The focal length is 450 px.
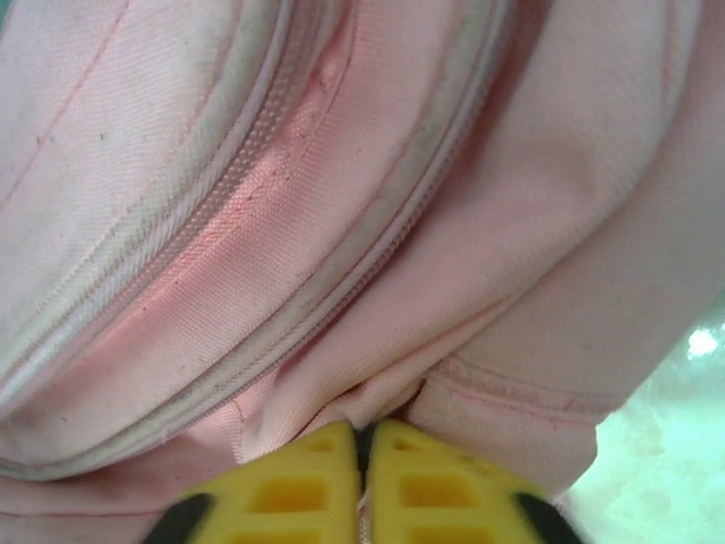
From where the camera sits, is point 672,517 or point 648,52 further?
point 672,517

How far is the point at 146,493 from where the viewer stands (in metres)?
0.133

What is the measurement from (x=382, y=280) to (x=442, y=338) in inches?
0.63

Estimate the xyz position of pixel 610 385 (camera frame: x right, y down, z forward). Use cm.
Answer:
(4.9, 2.2, 8.8)

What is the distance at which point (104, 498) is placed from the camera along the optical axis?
0.435 ft

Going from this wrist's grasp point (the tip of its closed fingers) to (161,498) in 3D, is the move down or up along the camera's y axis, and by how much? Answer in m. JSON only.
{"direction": "down", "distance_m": 0.031}

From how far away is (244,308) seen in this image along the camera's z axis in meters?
0.092

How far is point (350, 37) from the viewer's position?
76 millimetres

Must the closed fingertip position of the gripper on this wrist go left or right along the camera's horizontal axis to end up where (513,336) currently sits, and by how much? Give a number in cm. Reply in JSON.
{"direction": "right", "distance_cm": 2.8}

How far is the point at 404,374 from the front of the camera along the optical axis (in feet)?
0.283

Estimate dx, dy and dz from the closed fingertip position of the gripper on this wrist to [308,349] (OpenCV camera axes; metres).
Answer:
(-0.012, -0.020, 0.001)

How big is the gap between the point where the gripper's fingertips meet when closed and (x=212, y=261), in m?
0.051

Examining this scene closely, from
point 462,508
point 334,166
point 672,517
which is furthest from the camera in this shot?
point 672,517

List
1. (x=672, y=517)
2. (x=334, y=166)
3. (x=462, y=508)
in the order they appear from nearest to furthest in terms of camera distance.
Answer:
1. (x=462, y=508)
2. (x=334, y=166)
3. (x=672, y=517)

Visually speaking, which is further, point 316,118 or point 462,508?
point 316,118

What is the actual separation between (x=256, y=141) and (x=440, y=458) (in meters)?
0.065

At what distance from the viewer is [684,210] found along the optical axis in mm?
77

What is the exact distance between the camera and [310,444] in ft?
0.260

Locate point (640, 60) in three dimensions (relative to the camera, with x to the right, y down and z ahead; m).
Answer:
(0.042, -0.033, 0.067)

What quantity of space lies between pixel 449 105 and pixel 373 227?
0.024 metres

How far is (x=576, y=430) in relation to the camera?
0.088m

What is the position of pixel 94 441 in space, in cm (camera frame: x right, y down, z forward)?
(-7.3, 4.5, 12.0)

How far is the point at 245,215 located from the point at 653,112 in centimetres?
7.3

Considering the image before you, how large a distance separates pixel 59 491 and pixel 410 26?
15.8cm

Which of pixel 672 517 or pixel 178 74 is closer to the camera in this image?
pixel 178 74

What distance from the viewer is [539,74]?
72 millimetres
